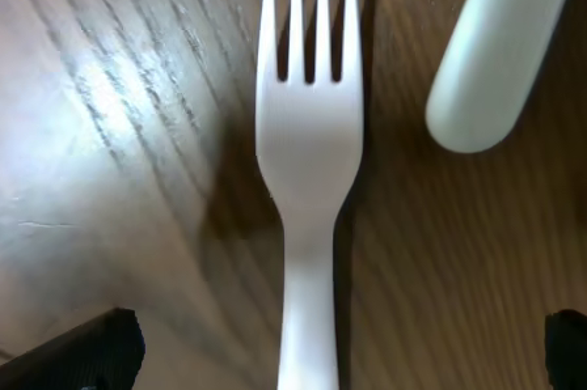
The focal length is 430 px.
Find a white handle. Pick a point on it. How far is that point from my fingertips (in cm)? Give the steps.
Where the fingertips would meet: at (331, 333), depth ≈ 9.5 cm
White handle: at (498, 53), depth ≈ 10.0 cm
Forward = object depth − fingertip depth = 10.0 − 9.5 = 0.5 cm
Right of the fingertips ≈ 3.9 cm
Down from the fingertips ≈ -6.4 cm
Straight-line distance = √(forward² + right² + down²) = √(0.5² + 3.9² + (-6.4)²) = 7.5 cm
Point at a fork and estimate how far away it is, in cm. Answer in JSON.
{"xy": [305, 155], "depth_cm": 10.6}
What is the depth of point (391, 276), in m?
0.125
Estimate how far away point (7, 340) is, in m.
0.128
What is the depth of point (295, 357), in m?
0.124
